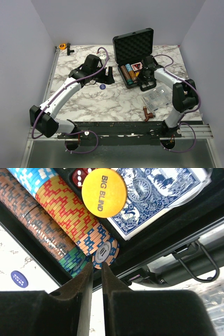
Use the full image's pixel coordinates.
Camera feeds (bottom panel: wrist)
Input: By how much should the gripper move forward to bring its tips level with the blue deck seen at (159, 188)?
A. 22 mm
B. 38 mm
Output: B.
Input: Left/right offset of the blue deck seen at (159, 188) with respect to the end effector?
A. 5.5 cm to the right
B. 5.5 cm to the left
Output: A.
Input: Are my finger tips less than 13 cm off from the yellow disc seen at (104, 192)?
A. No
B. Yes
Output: B.
